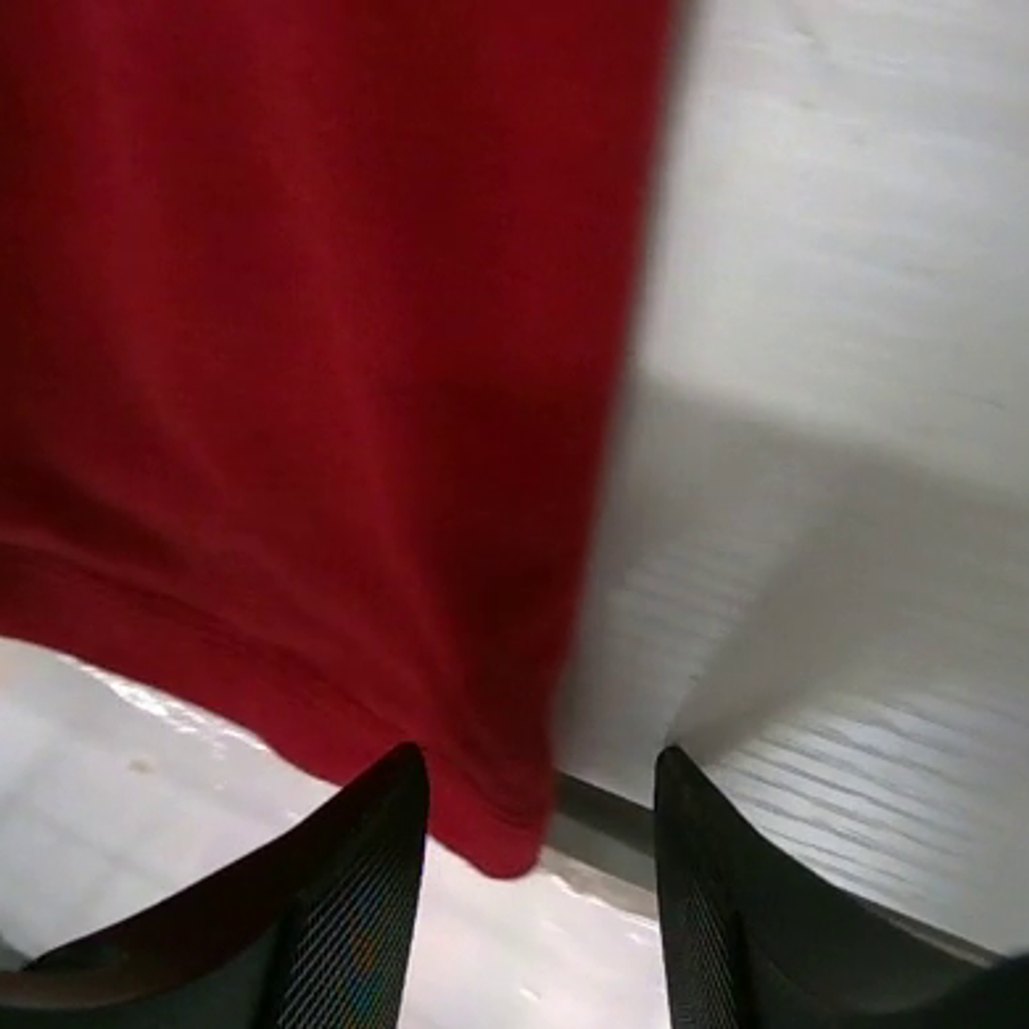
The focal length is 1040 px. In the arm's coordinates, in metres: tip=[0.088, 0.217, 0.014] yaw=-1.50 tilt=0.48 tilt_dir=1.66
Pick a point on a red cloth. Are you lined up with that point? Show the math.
Red cloth: at (180, 331)
Where the gripper would land: (540, 763)
Error right in the image ≈ -0.042 m
Error up in the image ≈ 0.061 m
Image right, in the arm's axes = (cos(yaw), sin(yaw)) = (cos(-1.50), sin(-1.50)) = (0.071, -0.997)
Image up, in the arm's axes = (-sin(yaw), cos(yaw)) = (0.997, 0.071)
Move = error right * image right + error up * image up = -0.042 * (0.071, -0.997) + 0.061 * (0.997, 0.071) = (0.058, 0.046) m
Target = tip + move = (0.088, 0.217) + (0.058, 0.046) = (0.146, 0.263) m
Distance to move = sqrt(0.058^2 + 0.046^2) = 0.074 m
Lined up (within 0.02 m)? 0.074 >= 0.02, so no
